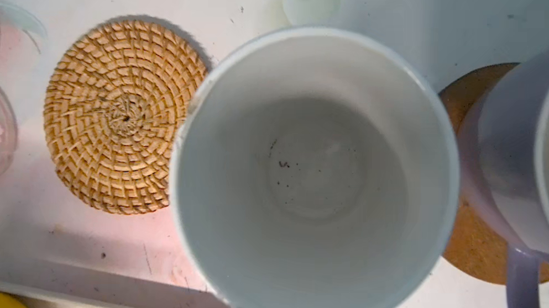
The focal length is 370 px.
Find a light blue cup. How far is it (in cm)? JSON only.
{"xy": [314, 169], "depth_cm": 21.5}
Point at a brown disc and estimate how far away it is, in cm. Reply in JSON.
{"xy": [476, 251], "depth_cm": 20.1}
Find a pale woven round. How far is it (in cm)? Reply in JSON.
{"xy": [126, 79], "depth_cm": 22.5}
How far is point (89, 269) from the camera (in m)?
0.23
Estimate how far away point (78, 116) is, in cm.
22.7
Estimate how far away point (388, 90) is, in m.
0.12
